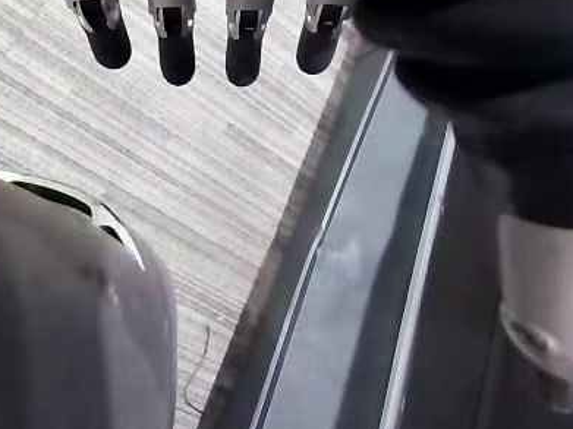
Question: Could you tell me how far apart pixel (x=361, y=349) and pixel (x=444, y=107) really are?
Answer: 535 mm

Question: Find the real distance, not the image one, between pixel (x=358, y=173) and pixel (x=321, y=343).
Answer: 228 mm

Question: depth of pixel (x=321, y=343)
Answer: 550 mm

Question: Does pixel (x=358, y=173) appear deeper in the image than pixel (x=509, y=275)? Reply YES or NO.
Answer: YES

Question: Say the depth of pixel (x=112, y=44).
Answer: 134 mm

